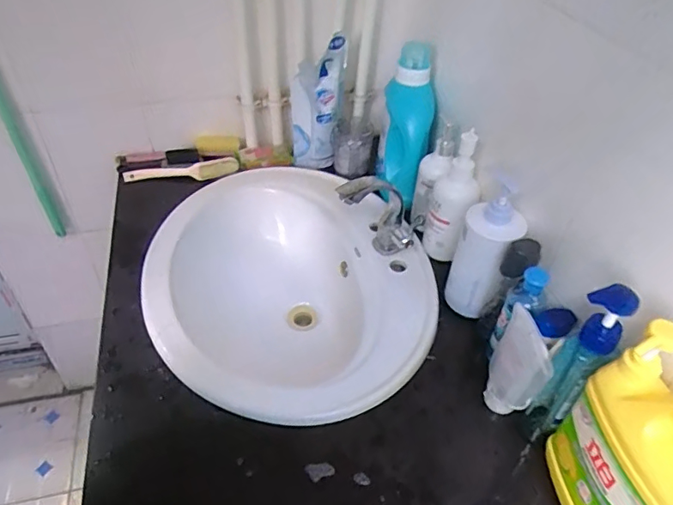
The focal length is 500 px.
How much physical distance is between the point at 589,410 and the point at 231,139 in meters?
0.808

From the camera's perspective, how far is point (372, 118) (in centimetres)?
109.3

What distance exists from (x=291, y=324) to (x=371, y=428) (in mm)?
336

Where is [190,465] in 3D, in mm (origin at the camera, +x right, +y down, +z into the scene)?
(-169, 246, 583)

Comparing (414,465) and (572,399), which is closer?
(572,399)

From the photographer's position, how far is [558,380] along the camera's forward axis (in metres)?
0.577

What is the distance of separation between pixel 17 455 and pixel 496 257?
1.367 m

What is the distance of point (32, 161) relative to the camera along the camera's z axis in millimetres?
1054

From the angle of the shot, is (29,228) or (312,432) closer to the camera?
(312,432)

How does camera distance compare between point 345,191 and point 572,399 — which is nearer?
point 572,399

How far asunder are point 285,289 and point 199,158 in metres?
0.324

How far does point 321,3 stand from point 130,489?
2.706 ft

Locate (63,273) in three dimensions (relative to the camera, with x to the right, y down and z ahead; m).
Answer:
(-0.712, 0.055, 1.316)

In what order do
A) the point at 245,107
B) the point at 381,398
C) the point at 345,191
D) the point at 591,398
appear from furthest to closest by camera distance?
the point at 245,107 > the point at 345,191 > the point at 381,398 > the point at 591,398

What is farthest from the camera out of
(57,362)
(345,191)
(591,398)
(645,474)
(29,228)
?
(57,362)

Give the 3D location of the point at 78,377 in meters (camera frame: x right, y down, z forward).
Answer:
(-0.794, 0.385, 1.551)

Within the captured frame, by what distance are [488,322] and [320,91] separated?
53.0 centimetres

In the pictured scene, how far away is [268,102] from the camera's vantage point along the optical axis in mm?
1017

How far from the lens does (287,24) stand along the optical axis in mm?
950

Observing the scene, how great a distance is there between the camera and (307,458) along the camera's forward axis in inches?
23.36

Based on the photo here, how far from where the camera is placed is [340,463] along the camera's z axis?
591 millimetres

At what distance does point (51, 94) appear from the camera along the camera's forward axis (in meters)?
0.901

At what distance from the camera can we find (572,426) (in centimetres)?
54.3
